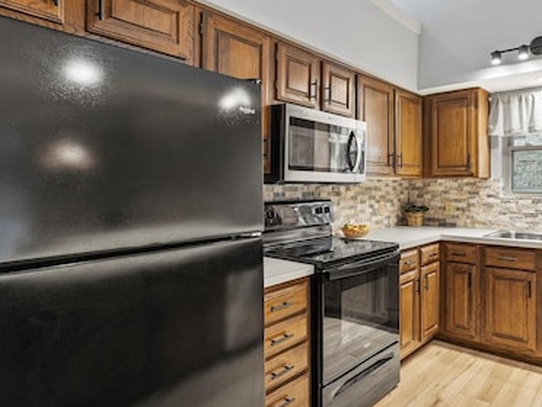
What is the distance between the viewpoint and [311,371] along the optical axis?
2.09m

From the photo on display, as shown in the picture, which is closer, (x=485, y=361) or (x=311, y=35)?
(x=311, y=35)

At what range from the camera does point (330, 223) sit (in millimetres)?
2929

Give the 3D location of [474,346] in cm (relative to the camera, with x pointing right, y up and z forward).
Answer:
(156, -109, 306)

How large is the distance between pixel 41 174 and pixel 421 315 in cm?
263

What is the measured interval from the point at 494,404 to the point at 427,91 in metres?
2.39

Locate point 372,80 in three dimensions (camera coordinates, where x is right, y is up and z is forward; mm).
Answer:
(750, 897, 3013)

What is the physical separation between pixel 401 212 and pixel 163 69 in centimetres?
305

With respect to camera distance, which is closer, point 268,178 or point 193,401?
point 193,401

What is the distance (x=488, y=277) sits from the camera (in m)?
2.90

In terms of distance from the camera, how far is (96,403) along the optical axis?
1.18 m

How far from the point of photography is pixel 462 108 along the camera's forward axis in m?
3.30

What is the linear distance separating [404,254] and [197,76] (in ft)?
6.44

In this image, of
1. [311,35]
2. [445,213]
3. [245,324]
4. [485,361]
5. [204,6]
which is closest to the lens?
[245,324]

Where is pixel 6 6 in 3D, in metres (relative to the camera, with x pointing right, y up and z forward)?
(-0.82, 0.63, 1.50)

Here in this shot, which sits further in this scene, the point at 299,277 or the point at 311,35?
the point at 311,35

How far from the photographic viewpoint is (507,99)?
325 centimetres

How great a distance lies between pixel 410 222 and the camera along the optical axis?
3.79m

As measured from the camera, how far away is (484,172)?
10.9 feet

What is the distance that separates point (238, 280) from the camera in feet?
4.86

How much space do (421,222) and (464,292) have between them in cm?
90

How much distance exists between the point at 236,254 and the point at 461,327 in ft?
7.77

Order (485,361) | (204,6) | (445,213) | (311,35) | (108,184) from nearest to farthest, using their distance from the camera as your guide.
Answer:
(108,184) → (204,6) → (311,35) → (485,361) → (445,213)
